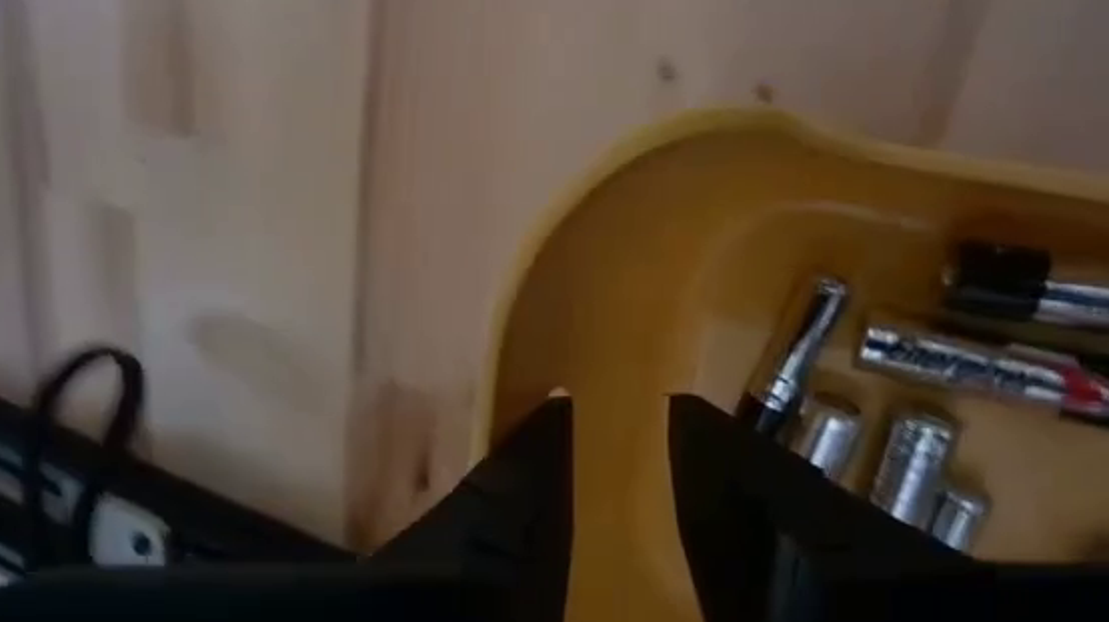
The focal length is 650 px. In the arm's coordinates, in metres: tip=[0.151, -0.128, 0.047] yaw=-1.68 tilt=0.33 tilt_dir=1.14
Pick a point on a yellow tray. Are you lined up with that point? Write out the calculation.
Yellow tray: at (741, 199)
Where the gripper would land: (656, 353)
Offset right in the picture ~ 0.016 m
Offset up in the picture ~ 0.036 m
Picture right, in the arm's axes = (cos(yaw), sin(yaw)) = (cos(-1.68), sin(-1.68)) = (-0.109, -0.994)
Picture up, in the arm's axes = (-sin(yaw), cos(yaw)) = (0.994, -0.109)
Move = offset right * picture right + offset up * picture up = 0.016 * (-0.109, -0.994) + 0.036 * (0.994, -0.109) = (0.034, -0.020) m
Goal = tip + move = (0.151, -0.128) + (0.034, -0.020) = (0.185, -0.148) m
Length of the move = sqrt(0.034**2 + (-0.020)**2) = 0.039 m
Lined up (within 0.02 m)? 0.039 >= 0.02, so no
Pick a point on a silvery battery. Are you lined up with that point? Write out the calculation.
Silvery battery: at (923, 435)
Where the gripper would land: (656, 353)
Offset right in the picture ~ 0.057 m
Offset up in the picture ~ -0.013 m
Picture right, in the arm's axes = (cos(yaw), sin(yaw)) = (cos(-1.68), sin(-1.68)) = (-0.109, -0.994)
Picture up, in the arm's axes = (-sin(yaw), cos(yaw)) = (0.994, -0.109)
Move = offset right * picture right + offset up * picture up = 0.057 * (-0.109, -0.994) + (-0.013) * (0.994, -0.109) = (-0.019, -0.055) m
Goal = tip + move = (0.151, -0.128) + (-0.019, -0.055) = (0.132, -0.183) m
Length of the move = sqrt((-0.019)**2 + (-0.055)**2) = 0.058 m
Lined up (within 0.02 m)? 0.058 >= 0.02, so no
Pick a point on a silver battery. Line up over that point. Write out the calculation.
Silver battery: at (963, 507)
Where the gripper would land: (656, 353)
Offset right in the picture ~ 0.066 m
Offset up in the picture ~ -0.028 m
Picture right, in the arm's axes = (cos(yaw), sin(yaw)) = (cos(-1.68), sin(-1.68)) = (-0.109, -0.994)
Picture up, in the arm's axes = (-sin(yaw), cos(yaw)) = (0.994, -0.109)
Move = offset right * picture right + offset up * picture up = 0.066 * (-0.109, -0.994) + (-0.028) * (0.994, -0.109) = (-0.035, -0.063) m
Goal = tip + move = (0.151, -0.128) + (-0.035, -0.063) = (0.116, -0.191) m
Length of the move = sqrt((-0.035)**2 + (-0.063)**2) = 0.072 m
Lined up to begin with (within 0.02 m)? 0.072 >= 0.02, so no
